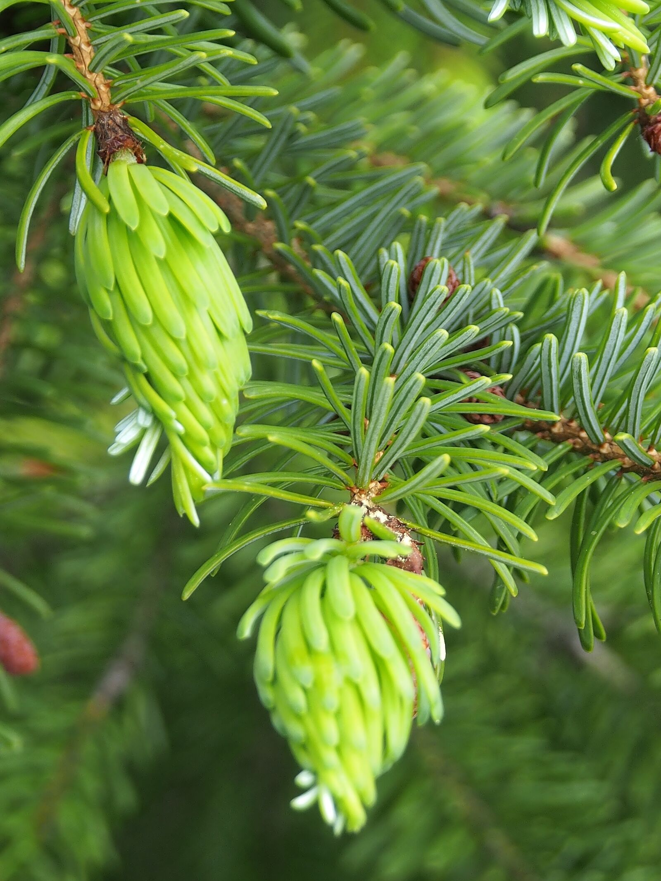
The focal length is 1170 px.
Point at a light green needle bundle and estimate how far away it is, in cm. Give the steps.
Pixel: (166, 319)
Endpoints: (126, 150), (195, 522)
Span in the image = √((195 − 126)² + (522 − 150)²) = 378 px
Real span ≈ 3.5 cm
Depth = focal length × real span / span in the image = 1170 × 3.5 / 378 = 10.8 cm
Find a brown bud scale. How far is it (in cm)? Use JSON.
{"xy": [115, 136], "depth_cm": 11.6}
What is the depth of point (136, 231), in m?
0.11
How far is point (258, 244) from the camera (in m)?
0.15
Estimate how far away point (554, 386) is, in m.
0.13
